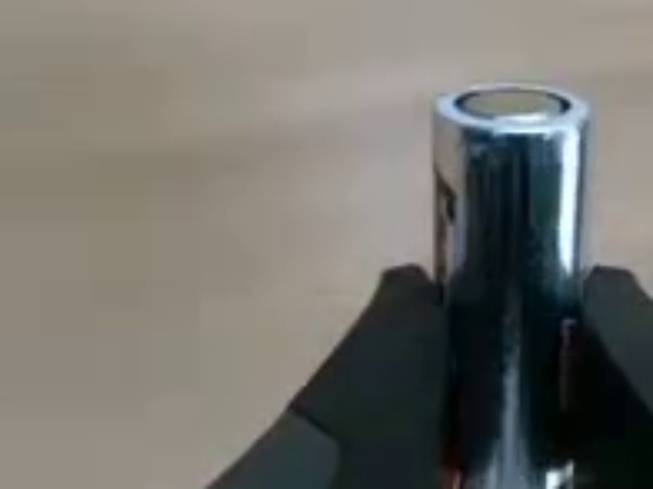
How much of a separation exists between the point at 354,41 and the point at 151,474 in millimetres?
72

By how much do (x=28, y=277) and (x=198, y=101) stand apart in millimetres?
34

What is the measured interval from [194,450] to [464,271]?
8.6cm

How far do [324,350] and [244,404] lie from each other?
1.5 cm

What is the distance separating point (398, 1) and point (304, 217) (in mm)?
37

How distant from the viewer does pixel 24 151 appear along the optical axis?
153 mm

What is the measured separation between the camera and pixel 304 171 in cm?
16.7

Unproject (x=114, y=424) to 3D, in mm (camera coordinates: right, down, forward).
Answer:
(-30, 26, 163)

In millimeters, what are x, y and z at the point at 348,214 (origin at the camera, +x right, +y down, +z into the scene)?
(4, -5, 170)

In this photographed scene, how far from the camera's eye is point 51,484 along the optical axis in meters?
0.16

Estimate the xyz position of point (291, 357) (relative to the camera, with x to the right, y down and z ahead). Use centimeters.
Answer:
(-0.5, 1.7, 17.1)

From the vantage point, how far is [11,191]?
15.3 cm

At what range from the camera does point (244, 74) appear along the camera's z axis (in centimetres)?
16.1

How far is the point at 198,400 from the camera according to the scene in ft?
0.55

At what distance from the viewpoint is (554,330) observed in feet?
0.31

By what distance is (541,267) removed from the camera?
92mm

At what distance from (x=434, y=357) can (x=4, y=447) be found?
0.306 feet

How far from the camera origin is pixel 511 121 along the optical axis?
8.9 centimetres
